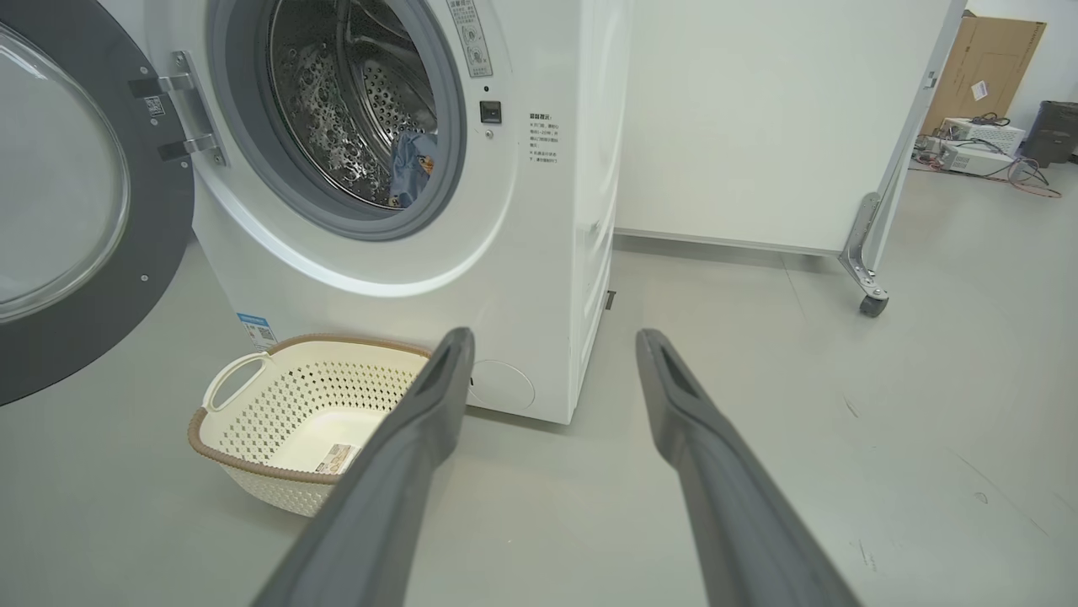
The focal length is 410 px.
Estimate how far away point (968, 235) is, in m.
1.32
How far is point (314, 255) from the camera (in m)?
0.59
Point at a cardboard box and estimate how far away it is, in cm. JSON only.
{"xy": [979, 85], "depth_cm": 210.0}
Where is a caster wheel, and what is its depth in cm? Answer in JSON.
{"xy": [873, 306], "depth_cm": 91.4}
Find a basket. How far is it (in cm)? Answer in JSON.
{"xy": [286, 432], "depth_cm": 64.2}
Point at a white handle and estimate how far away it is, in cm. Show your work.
Position in the image: (253, 357)
Edges: (203, 406), (263, 352)
Apparent size = √((263 - 203)² + (406 - 352)²) = 81 px
Real size ≈ 10.5 cm
Depth = focal length × real size / apparent size = 410 × 10.5 / 81 = 53.1 cm
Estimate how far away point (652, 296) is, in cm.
102.7
